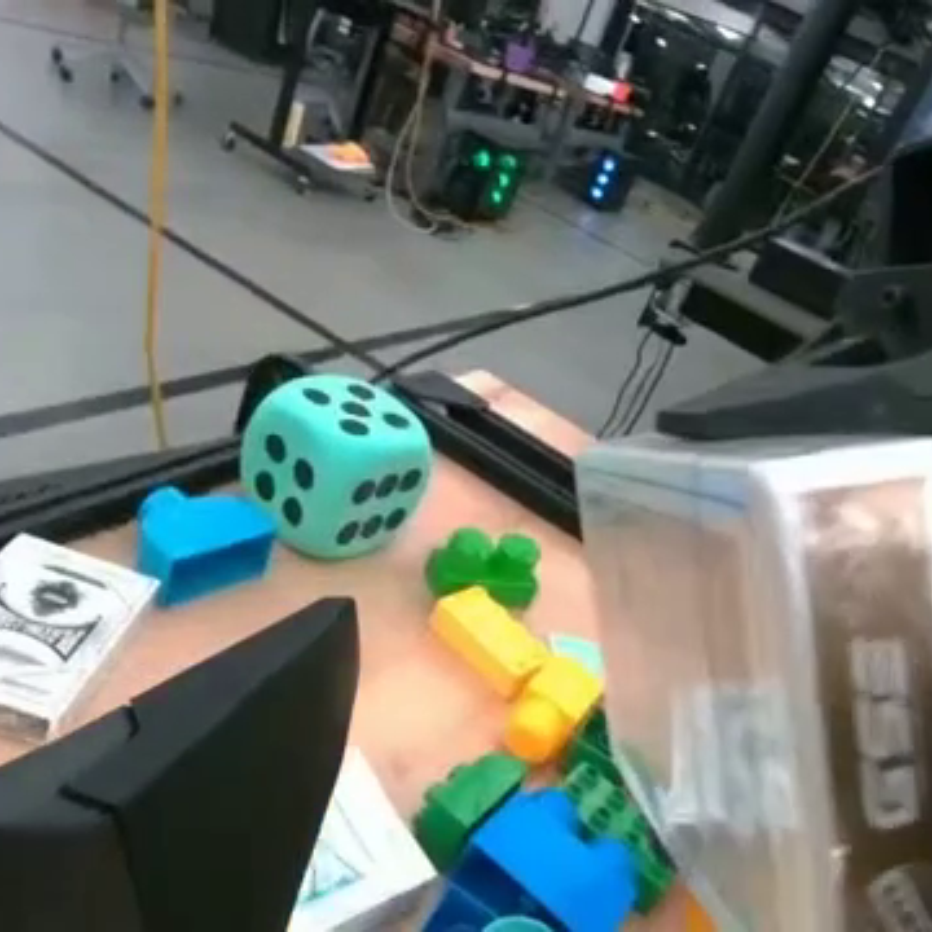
Straight-line range from the fingertips to the teal dotted die @ (337, 449): 36 cm.
